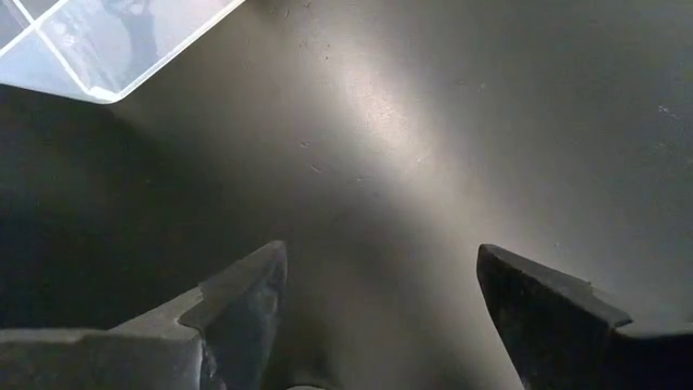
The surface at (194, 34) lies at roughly 0.222m from the camera.
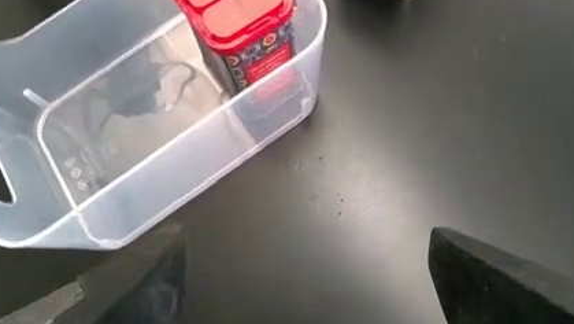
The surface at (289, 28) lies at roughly 0.224m from the camera.
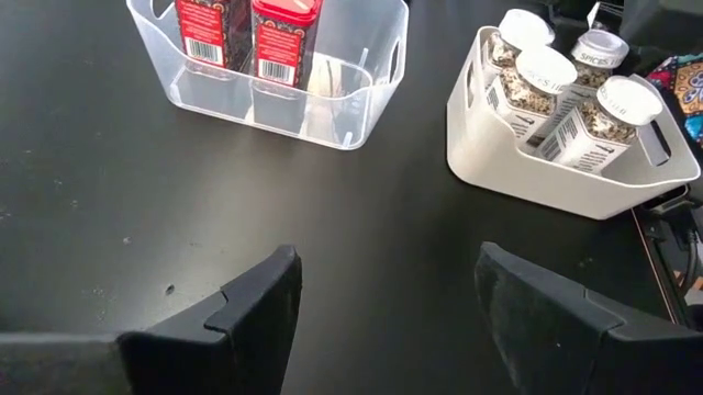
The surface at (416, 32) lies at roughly 0.459m from the camera.
